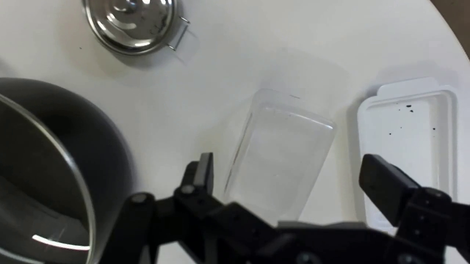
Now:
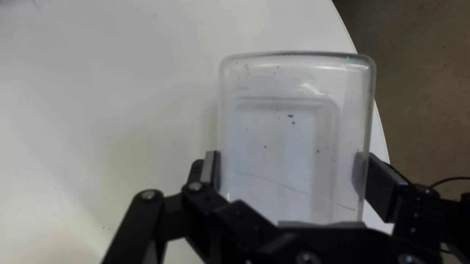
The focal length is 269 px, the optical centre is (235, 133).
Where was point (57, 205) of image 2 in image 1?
hidden
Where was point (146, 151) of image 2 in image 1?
[288, 156]
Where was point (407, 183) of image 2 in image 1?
on the gripper
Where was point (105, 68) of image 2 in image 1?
[244, 99]
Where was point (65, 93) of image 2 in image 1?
[215, 125]
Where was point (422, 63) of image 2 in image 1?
out of view
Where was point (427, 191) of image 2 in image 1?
on the gripper
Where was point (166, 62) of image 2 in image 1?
[295, 84]
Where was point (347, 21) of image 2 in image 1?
out of view
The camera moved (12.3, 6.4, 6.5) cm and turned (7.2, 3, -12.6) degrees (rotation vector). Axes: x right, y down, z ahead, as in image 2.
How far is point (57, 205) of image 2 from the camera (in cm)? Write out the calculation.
Match in image 1: hidden, so can't triangulate
Depth by eye ~ 27.9 cm
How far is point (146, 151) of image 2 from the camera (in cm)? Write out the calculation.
Match in image 1: (288, 156)
Lens distortion: small
Corrected for the turn = (288, 156) rotated by (-7.2, -3, 12.6) degrees = (264, 200)
Parallax in x = 264 - 146 = 118 px
Pixels from centre = 264 - 235 = 29 px
Depth = (focal length * move right - pixels from centre * move ahead) / parallax = (269 * 12.3 - 29 * 6.5) / 118 = (3308.7 - 188.5) / 118 = 3120.2 / 118 = 26.4 cm
